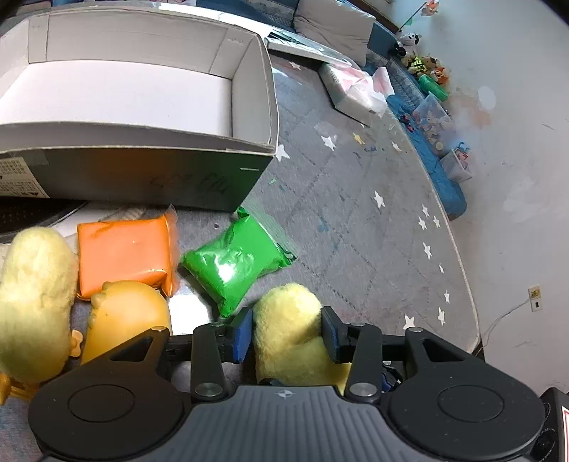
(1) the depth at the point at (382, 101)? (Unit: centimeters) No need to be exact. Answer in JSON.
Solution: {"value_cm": 34}
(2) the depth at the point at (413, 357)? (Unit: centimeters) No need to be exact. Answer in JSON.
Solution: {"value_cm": 7}
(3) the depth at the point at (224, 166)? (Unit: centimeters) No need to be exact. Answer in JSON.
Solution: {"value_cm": 14}
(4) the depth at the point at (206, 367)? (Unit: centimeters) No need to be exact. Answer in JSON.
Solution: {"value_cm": 7}
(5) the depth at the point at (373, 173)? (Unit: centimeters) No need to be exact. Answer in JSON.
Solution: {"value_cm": 34}
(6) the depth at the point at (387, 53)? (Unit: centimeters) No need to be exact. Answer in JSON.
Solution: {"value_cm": 167}
